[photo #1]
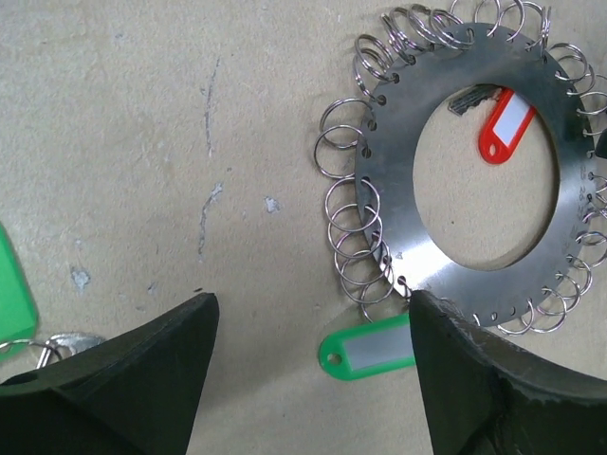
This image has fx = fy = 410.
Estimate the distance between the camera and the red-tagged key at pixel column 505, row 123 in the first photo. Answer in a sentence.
The red-tagged key at pixel column 505, row 123 in the first photo sits 18.6cm from the camera.

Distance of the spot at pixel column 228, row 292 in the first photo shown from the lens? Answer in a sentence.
The image puts the spot at pixel column 228, row 292 in the first photo shown at a depth of 15.8cm.

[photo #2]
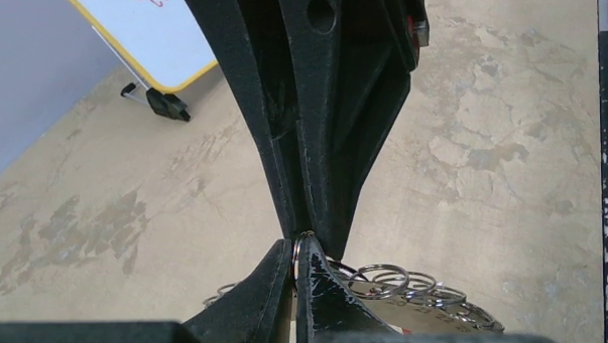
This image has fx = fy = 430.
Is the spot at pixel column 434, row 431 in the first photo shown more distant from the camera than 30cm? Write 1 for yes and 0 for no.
0

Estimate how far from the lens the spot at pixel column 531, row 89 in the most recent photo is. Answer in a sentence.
Looking through the camera, the spot at pixel column 531, row 89 in the most recent photo is about 39.3cm away.

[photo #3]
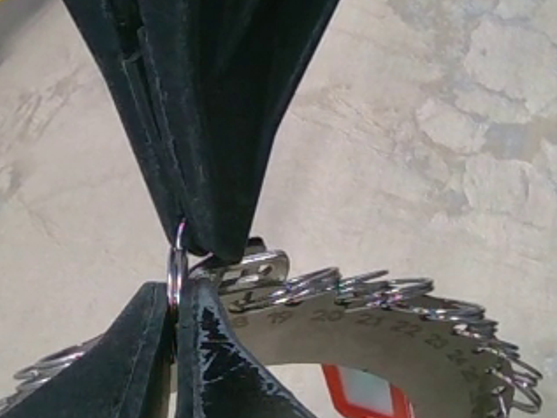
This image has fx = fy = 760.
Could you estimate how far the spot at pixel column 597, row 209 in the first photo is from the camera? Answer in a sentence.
The spot at pixel column 597, row 209 in the first photo appears at a camera distance of 20.8cm.

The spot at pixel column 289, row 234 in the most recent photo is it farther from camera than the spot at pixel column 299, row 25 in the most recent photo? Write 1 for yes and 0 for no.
1

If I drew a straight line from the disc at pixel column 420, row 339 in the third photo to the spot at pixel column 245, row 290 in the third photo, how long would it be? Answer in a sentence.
The spot at pixel column 245, row 290 in the third photo lies at a distance from the disc at pixel column 420, row 339 in the third photo of about 4.6cm.

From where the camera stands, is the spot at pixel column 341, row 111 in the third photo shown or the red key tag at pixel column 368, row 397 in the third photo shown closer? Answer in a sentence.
Looking at the spot at pixel column 341, row 111 in the third photo shown and the red key tag at pixel column 368, row 397 in the third photo shown, what sits nearer the lens is the red key tag at pixel column 368, row 397 in the third photo shown.

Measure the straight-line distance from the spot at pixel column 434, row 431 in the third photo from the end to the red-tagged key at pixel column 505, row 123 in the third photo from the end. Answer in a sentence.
In the real scene, the spot at pixel column 434, row 431 in the third photo from the end and the red-tagged key at pixel column 505, row 123 in the third photo from the end are separated by 14.3cm, point to point.

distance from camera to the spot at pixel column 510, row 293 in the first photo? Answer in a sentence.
The z-distance from the camera to the spot at pixel column 510, row 293 in the first photo is 18.9cm.

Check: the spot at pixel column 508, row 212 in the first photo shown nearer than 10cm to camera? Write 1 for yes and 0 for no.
0

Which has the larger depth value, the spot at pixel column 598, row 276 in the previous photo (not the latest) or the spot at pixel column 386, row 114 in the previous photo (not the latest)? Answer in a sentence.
When the spot at pixel column 598, row 276 in the previous photo (not the latest) and the spot at pixel column 386, row 114 in the previous photo (not the latest) are compared by camera distance, the farther is the spot at pixel column 598, row 276 in the previous photo (not the latest).

